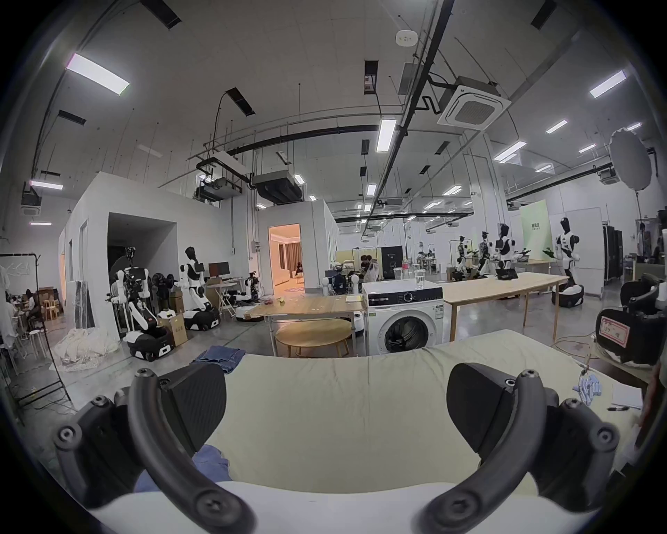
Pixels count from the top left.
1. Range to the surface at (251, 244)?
I'd estimate 238.6 inches.
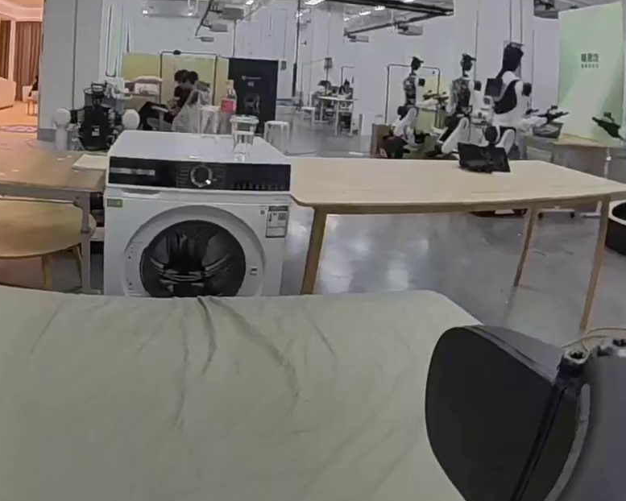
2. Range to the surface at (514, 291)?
I'd estimate 109.2 inches.
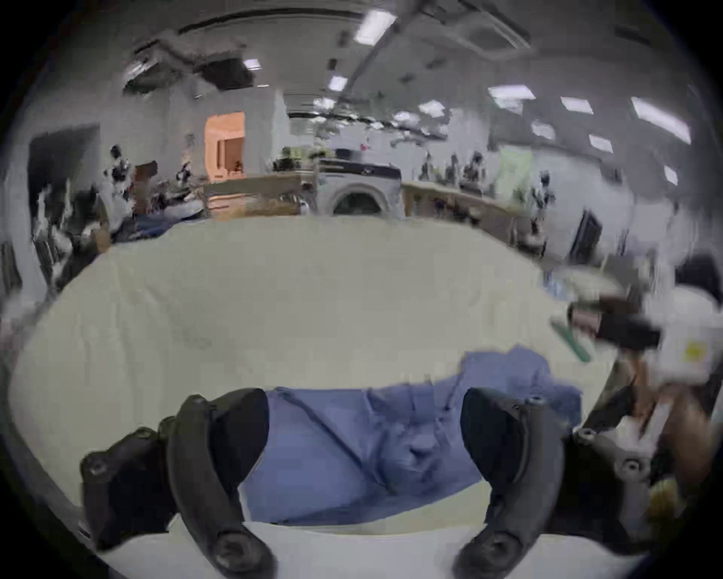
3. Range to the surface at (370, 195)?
I'd estimate 55.8 inches.
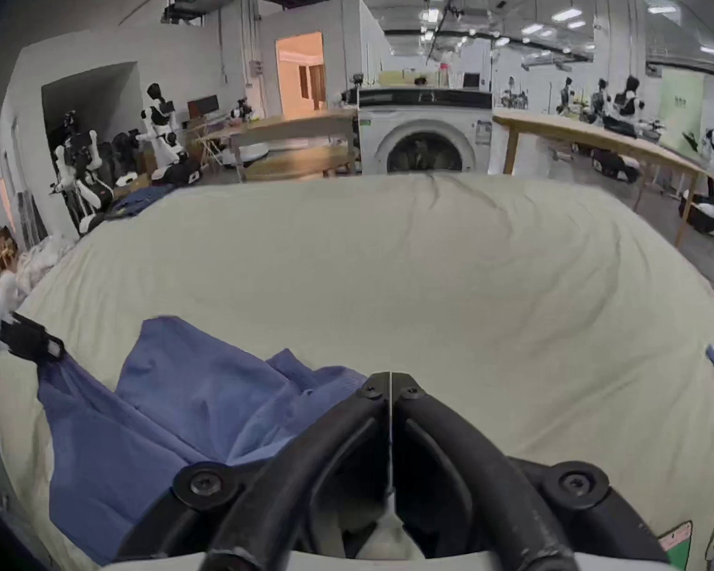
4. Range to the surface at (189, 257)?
I'd estimate 19.2 inches.
